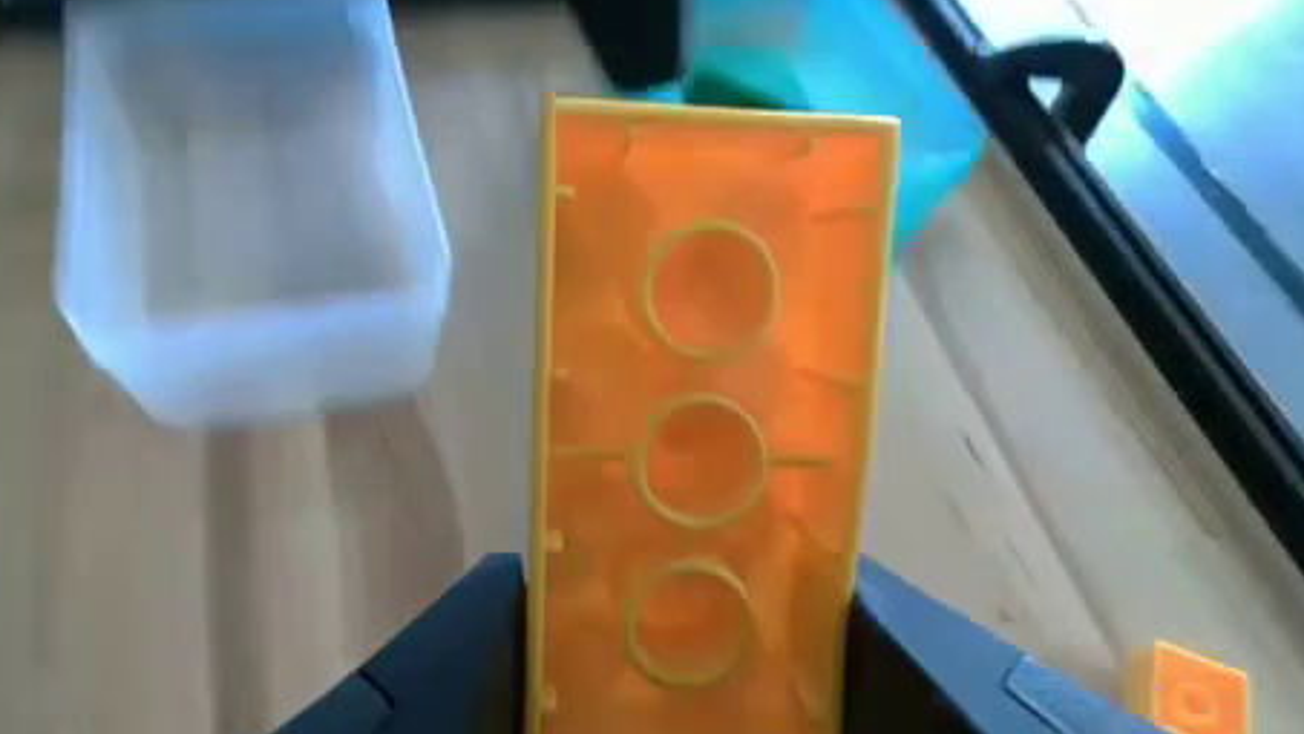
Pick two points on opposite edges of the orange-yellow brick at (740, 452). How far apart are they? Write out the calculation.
Real size ~ 3.2 cm
Edges: (535, 440), (868, 460)
Size in the image = sqrt((868 - 535)**2 + (460 - 440)**2) = 334 px
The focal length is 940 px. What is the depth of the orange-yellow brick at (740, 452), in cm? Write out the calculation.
Distance from the camera = focal length * real size / size in the image = 940 * 3.2 / 334 = 9.0 cm
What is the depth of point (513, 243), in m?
0.421
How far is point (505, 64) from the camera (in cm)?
49.2
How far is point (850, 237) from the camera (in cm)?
8.7
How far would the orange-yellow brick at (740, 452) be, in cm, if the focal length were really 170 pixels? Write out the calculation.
Distance from the camera = focal length * real size / size in the image = 170 * 3.2 / 334 = 1.6 cm
